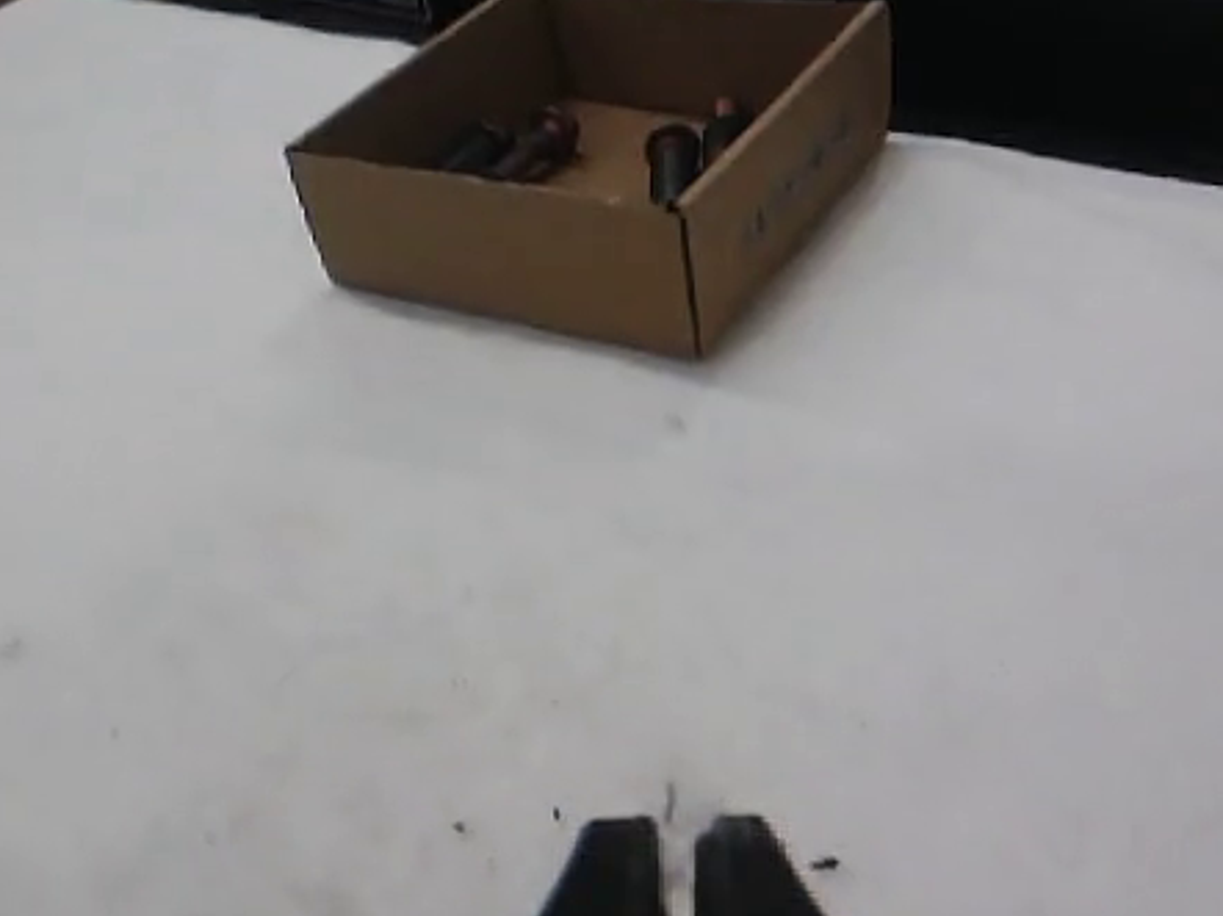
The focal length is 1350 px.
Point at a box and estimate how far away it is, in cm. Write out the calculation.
Pixel: (507, 244)
Edge pixels: (301, 140), (855, 186)
Size in the image = √((855 - 301)² + (186 - 140)²) = 556 px
Actual size ≈ 18.3 cm
Distance from the camera = focal length · actual size / size in the image = 1350 · 18.3 / 556 = 44.4 cm
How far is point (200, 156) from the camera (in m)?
0.54
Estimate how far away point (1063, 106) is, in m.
0.51
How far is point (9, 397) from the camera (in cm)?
42.8
